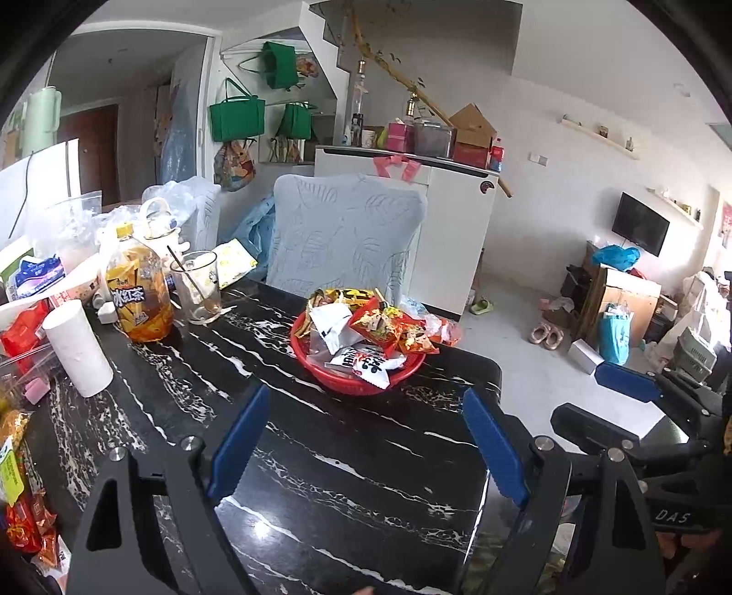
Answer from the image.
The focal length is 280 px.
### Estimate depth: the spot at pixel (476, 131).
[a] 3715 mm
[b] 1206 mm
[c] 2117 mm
b

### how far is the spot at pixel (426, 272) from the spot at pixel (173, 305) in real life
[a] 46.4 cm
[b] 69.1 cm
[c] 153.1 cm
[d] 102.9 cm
c

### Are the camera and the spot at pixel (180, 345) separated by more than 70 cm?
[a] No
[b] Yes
a

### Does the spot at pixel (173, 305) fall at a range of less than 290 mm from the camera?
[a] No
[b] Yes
a

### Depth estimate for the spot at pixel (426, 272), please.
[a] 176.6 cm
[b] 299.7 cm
a

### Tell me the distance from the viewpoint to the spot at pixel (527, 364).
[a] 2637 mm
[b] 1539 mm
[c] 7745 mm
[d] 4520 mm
b

